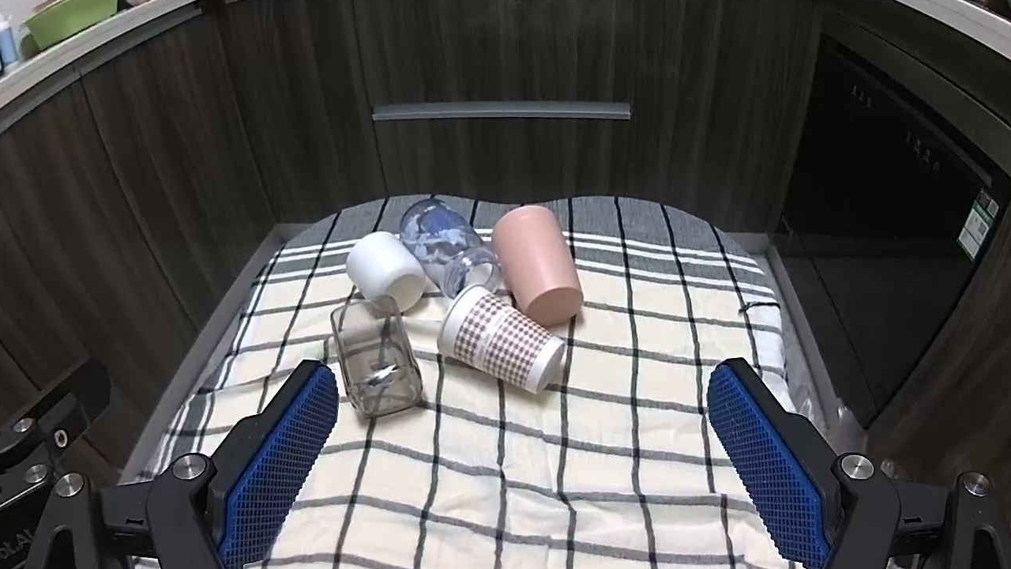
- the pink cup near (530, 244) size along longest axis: 126 millimetres
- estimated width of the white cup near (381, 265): 86 millimetres
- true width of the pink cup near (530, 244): 68 millimetres
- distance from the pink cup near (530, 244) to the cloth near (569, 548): 281 millimetres
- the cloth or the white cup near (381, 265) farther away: the white cup
